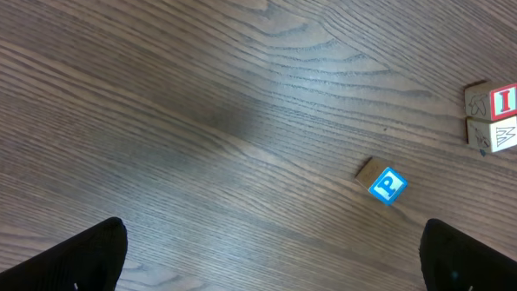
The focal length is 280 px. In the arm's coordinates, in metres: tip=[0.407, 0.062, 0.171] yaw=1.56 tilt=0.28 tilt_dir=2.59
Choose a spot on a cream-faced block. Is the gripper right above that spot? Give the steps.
Cream-faced block: pixel (491, 135)
Where the gripper would land: (241, 130)
Gap right in the image ≈ 0.241 m
Gap up in the image ≈ -0.003 m
Image right, in the arm's axes = (cos(yaw), sin(yaw)) = (cos(1.56), sin(1.56)) = (0.011, 1.000)
Image up, in the arm's axes = (-sin(yaw), cos(yaw)) = (-1.000, 0.011)
Move = gap right × image right + gap up × image up = 0.241 × (0.011, 1.000) + (-0.003) × (-1.000, 0.011) = (0.006, 0.241) m
Goal = tip + move = (0.407, 0.062) + (0.006, 0.241) = (0.413, 0.303) m
Length of the move = √(0.006² + 0.241²) = 0.241 m
Lined up (within 0.02 m)? 0.241 ≥ 0.02, so no
